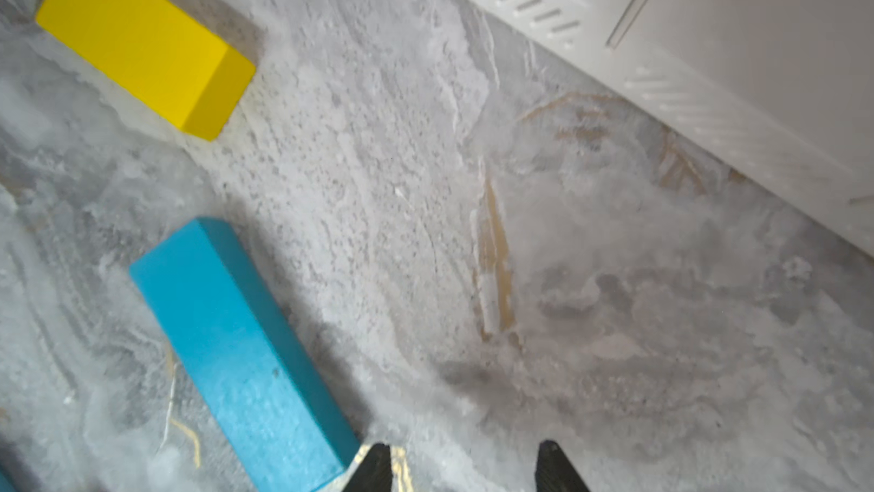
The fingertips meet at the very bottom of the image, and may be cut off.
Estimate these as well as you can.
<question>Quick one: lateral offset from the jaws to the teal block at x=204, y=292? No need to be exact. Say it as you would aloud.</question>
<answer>left eighty-five millimetres</answer>
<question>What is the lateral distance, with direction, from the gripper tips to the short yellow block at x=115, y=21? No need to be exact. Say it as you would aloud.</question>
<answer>left one hundred fourteen millimetres</answer>
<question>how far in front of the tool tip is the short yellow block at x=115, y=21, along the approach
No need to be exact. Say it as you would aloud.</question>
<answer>seventy-two millimetres</answer>
